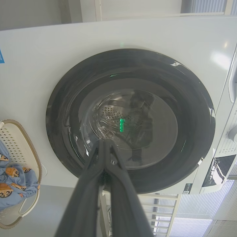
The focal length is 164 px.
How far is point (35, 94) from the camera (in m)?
0.455
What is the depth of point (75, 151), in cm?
51.5
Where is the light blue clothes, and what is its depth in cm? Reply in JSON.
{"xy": [4, 184], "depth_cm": 45.3}
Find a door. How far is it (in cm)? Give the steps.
Location: (62, 108)
Opposite edges: (50, 97), (212, 140)
Apparent size = sqrt((212 - 50)**2 + (140 - 97)**2) = 168 px
Real size ~ 44.2 cm
Distance = focal length * real size / apparent size = 164 * 44.2 / 168 = 43.1 cm
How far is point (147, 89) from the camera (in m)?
0.410
